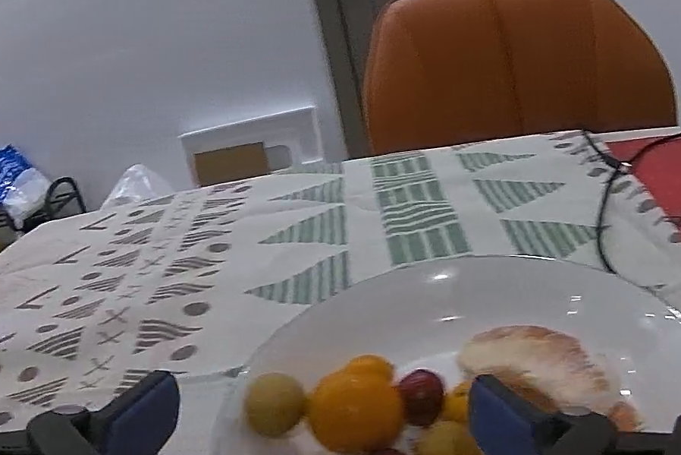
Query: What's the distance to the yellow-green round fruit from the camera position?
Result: Roughly 225 mm.
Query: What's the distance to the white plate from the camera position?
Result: Roughly 286 mm.
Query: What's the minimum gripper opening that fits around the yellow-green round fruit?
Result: Roughly 27 mm.
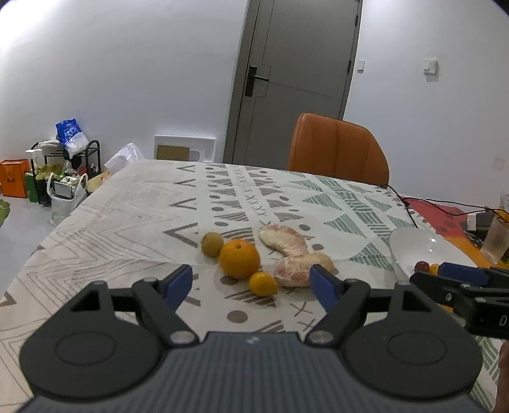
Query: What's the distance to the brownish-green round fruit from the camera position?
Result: Roughly 251 mm.
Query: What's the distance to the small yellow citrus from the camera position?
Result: Roughly 211 mm.
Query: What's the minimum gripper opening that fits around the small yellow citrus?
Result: Roughly 29 mm.
